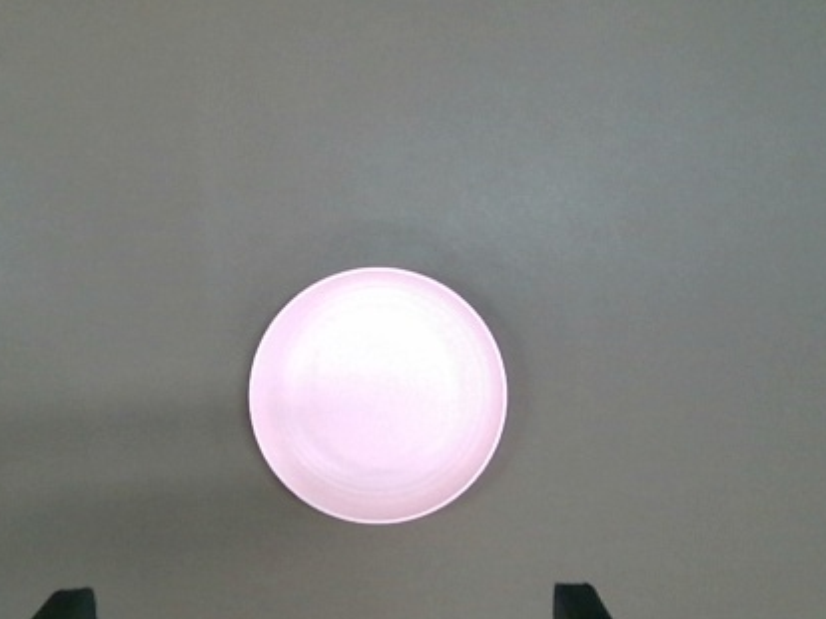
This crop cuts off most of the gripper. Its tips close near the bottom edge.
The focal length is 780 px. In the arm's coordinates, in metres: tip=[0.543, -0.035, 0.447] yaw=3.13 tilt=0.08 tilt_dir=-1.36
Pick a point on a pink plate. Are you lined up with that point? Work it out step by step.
Pink plate: at (378, 398)
Where the gripper would land: (370, 375)
Gap right in the image ≈ 0.006 m
Gap up in the image ≈ -0.019 m
Image right, in the arm's axes = (cos(yaw), sin(yaw)) = (cos(3.13), sin(3.13)) = (-1.000, 0.012)
Image up, in the arm's axes = (-sin(yaw), cos(yaw)) = (-0.012, -1.000)
Move = gap right × image right + gap up × image up = 0.006 × (-1.000, 0.012) + (-0.019) × (-0.012, -1.000) = (-0.006, 0.019) m
New position = tip + move = (0.543, -0.035) + (-0.006, 0.019) = (0.537, -0.016) m
Distance to move = √((-0.006)² + 0.019²) = 0.01992 m
Lined up (within 0.02 m)? 0.01992 < 0.02, so yes
